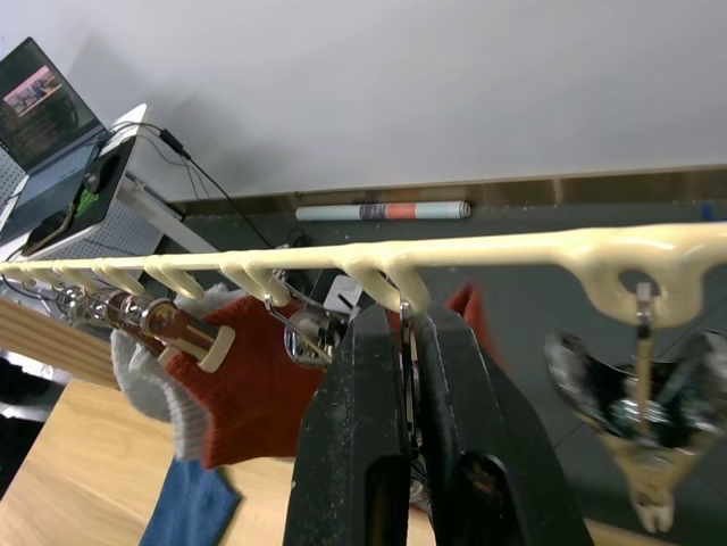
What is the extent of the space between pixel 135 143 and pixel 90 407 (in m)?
0.654

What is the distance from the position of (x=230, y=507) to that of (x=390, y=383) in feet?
1.235

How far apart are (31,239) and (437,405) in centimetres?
120.4

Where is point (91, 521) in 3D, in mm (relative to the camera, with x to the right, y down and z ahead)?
(-286, 263, 460)

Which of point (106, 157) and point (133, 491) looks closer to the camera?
point (133, 491)

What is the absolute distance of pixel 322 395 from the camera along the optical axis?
0.068 m

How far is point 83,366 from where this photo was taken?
18.82 inches

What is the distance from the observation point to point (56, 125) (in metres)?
1.116

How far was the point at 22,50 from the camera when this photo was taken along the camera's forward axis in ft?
3.300

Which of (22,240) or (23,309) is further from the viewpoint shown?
(22,240)

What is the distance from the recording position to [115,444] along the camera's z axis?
1.651 ft

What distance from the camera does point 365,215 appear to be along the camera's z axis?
1.343 m

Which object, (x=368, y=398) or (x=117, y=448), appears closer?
(x=368, y=398)

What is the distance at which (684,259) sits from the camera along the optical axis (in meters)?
0.064

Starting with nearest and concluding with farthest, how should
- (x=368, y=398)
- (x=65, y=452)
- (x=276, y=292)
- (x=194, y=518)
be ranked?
(x=368, y=398)
(x=276, y=292)
(x=194, y=518)
(x=65, y=452)

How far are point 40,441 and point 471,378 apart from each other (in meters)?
0.689

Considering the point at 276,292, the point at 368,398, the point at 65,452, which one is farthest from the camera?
the point at 65,452

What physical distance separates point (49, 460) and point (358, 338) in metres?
0.640

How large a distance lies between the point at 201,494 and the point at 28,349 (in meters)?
0.216

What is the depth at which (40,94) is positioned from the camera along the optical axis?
106.8 cm

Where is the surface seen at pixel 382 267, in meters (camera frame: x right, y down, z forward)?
(0.004, -0.001, 0.087)

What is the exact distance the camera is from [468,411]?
0.063m

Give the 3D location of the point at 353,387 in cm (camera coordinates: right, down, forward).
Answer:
(-0.2, 1.8, 6.7)
